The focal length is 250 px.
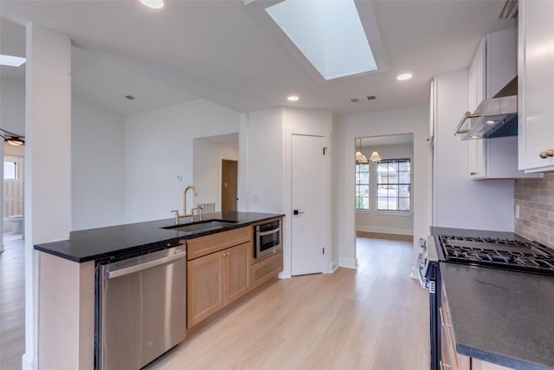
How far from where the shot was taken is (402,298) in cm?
299

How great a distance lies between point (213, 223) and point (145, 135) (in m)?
4.17

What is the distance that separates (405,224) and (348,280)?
414 centimetres

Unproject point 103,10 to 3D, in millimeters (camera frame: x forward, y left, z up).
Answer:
(1630, 1120, 1123)

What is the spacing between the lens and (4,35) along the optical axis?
2.69m

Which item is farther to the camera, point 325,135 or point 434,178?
point 325,135

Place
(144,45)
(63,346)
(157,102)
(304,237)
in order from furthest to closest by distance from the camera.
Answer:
(157,102) → (304,237) → (144,45) → (63,346)

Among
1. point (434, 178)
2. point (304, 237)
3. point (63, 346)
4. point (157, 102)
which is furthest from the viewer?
point (157, 102)

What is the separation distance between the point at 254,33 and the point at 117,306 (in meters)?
2.10

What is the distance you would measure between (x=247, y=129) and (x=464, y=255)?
3215 millimetres

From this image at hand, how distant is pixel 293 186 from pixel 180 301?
2178 millimetres

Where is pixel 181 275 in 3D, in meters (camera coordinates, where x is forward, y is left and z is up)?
(2.04, 0.77, -0.73)

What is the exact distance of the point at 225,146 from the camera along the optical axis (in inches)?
240

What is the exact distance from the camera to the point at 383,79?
106 inches

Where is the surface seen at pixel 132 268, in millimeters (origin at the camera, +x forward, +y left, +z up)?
(1651, 948, -543)

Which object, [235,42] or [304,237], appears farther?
[304,237]

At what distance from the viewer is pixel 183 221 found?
2896mm

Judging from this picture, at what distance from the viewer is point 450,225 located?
2416mm

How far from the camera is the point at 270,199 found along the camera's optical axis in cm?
376

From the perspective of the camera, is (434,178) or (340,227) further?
(340,227)

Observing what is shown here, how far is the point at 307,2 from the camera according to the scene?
229 centimetres

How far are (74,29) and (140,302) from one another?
2.01m

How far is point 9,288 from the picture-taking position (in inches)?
124
